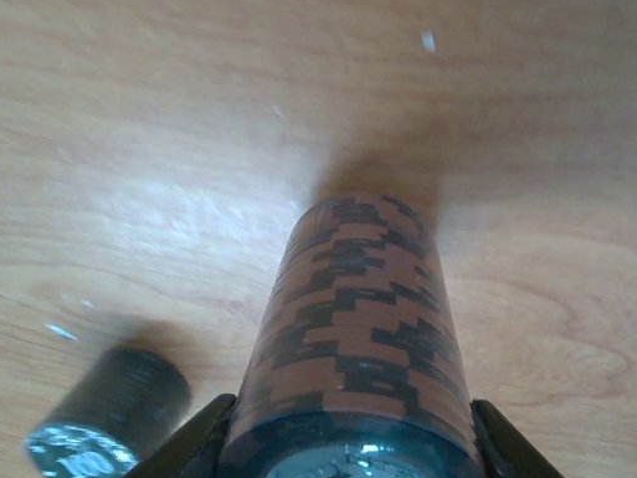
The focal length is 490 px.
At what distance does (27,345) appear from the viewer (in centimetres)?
18.4

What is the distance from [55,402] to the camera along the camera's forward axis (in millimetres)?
196

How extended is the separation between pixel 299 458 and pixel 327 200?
73 mm

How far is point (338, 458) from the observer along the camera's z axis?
0.208 feet

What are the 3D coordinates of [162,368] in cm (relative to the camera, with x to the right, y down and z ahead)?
(-5.5, 4.6, 17.3)

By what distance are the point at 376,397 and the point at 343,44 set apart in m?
0.087

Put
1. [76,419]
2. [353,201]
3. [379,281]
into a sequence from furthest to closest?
[76,419] → [353,201] → [379,281]

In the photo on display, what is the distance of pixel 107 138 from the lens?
0.141m

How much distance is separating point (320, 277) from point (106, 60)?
8.7cm

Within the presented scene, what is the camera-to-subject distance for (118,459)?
0.150 metres

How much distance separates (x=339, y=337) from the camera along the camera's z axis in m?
0.076

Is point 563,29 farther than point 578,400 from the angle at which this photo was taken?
No

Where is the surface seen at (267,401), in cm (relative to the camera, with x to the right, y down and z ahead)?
(-0.7, 2.3, 6.8)

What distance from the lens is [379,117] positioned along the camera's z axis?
124 millimetres

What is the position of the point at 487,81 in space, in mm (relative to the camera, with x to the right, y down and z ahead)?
(41, -38, 116)

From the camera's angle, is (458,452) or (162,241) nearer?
(458,452)

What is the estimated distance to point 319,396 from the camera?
65 millimetres

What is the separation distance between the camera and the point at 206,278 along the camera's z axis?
157 mm

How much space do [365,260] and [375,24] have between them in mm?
59

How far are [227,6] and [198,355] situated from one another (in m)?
0.112

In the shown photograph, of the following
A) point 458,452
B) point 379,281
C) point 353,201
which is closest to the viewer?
point 458,452

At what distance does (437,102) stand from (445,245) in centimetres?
4.0

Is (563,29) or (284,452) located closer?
(284,452)
